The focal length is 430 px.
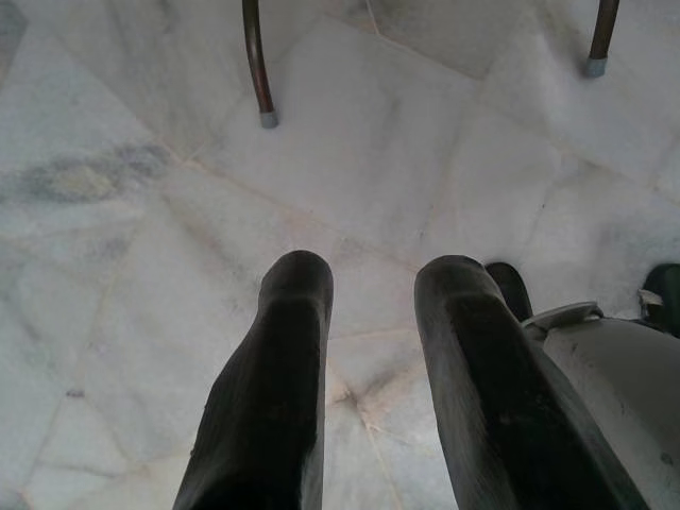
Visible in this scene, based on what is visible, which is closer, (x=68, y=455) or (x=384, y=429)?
(x=384, y=429)

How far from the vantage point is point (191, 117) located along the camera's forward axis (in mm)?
637

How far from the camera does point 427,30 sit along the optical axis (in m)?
0.59

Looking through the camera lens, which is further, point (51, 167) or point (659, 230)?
point (51, 167)

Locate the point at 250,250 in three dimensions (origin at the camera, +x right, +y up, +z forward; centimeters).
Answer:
(-13.3, 0.7, 63.0)

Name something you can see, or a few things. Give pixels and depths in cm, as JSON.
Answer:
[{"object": "pale marble floor", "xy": [137, 214], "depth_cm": 65.0}]

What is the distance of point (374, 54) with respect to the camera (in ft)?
1.98

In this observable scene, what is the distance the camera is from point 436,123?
23.45 inches

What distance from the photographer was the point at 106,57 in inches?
25.73

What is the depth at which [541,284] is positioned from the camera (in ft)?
1.92

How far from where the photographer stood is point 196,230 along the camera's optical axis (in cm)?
63.9

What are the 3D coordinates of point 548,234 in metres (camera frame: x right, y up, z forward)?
(0.279, 0.028, 0.581)

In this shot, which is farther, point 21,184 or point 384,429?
point 21,184

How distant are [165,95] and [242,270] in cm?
28.7

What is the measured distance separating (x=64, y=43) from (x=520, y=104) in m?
0.68

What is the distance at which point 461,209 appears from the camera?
1.947 feet

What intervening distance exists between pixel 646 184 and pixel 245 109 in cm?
55.7

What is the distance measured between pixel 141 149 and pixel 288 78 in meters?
0.24
